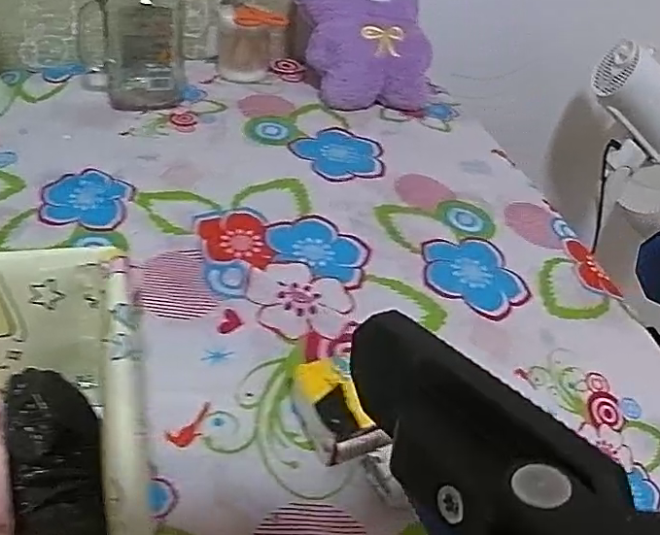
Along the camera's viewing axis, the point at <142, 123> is 526mm out.
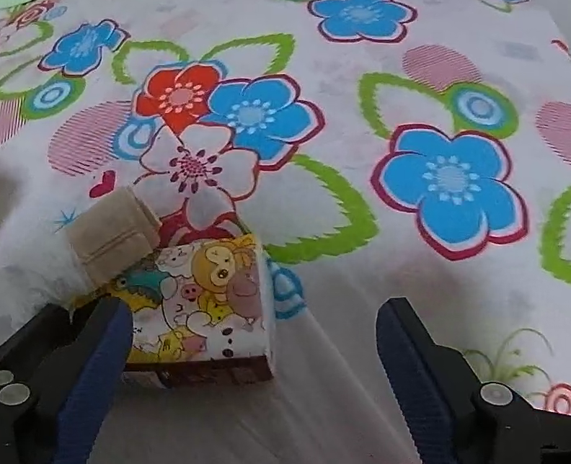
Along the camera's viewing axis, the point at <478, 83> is 256mm out.
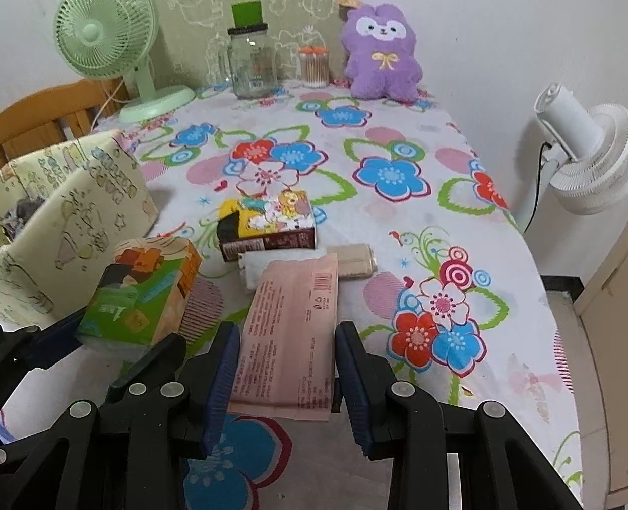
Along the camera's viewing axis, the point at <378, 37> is 437mm out.
